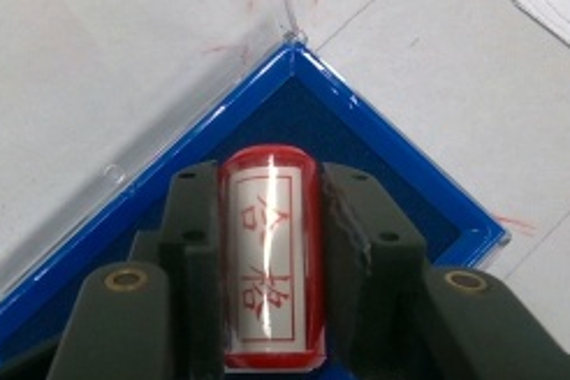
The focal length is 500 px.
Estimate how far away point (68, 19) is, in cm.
17.0
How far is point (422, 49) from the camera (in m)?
0.163
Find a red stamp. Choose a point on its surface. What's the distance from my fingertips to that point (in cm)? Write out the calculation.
Where the fingertips would meet: at (256, 233), depth ≈ 10.8 cm
Red stamp: at (269, 260), depth ≈ 10.2 cm
Forward = object depth - fingertip depth = 10.2 - 10.8 = -0.6 cm
Right of the fingertips ≈ 0.3 cm
Down from the fingertips ≈ 0.6 cm
Total distance = √(forward² + right² + down²) = √((-0.6)² + 0.3² + 0.6²) = 0.9 cm
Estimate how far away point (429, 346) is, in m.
0.075
